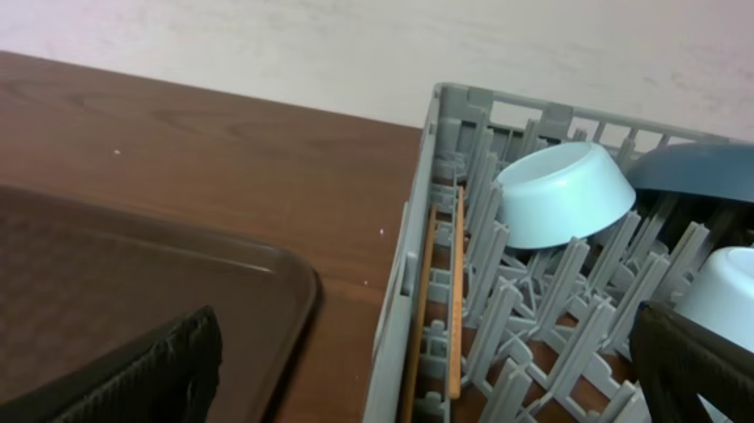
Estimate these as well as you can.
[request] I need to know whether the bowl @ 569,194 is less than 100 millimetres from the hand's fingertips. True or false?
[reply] False
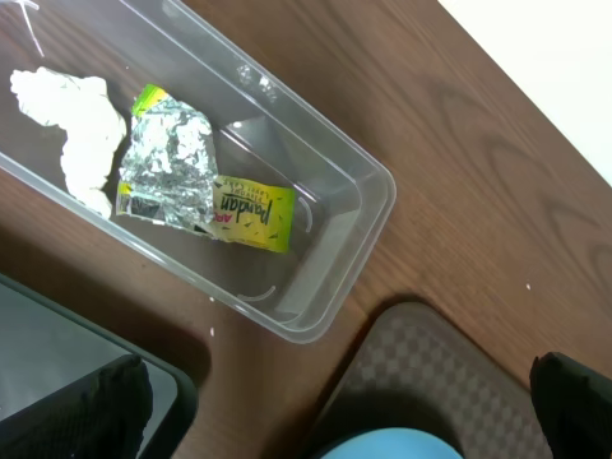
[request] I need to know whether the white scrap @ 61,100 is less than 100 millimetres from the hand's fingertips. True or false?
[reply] False
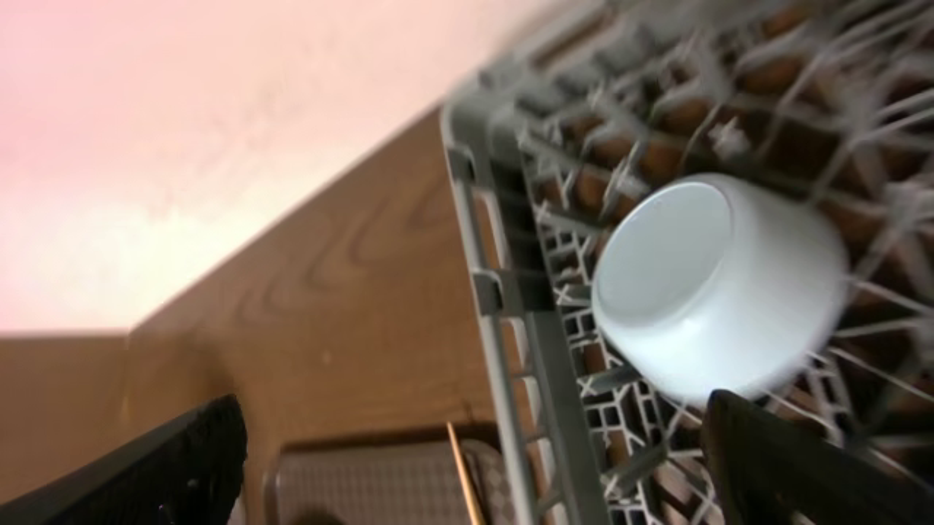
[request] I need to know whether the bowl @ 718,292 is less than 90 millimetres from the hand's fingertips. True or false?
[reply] False
